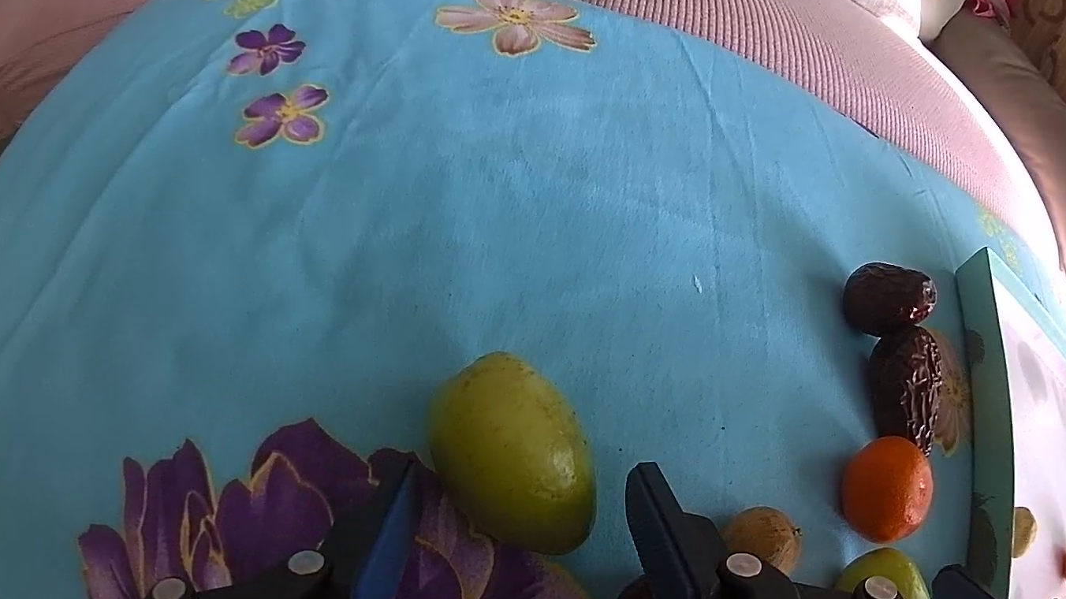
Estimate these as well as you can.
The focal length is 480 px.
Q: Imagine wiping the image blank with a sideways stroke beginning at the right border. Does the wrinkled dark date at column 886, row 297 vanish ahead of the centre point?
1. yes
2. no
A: 1. yes
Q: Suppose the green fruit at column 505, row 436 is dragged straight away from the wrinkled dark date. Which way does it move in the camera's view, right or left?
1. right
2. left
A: 2. left
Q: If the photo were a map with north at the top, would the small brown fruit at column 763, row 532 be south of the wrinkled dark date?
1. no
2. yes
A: 2. yes
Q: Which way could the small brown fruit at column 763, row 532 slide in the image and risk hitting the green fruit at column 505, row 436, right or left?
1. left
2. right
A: 1. left
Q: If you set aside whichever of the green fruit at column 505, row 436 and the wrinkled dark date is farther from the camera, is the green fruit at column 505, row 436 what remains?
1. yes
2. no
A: 1. yes
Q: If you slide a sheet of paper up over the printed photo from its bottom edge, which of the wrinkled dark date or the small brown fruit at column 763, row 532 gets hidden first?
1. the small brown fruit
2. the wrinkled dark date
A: 1. the small brown fruit
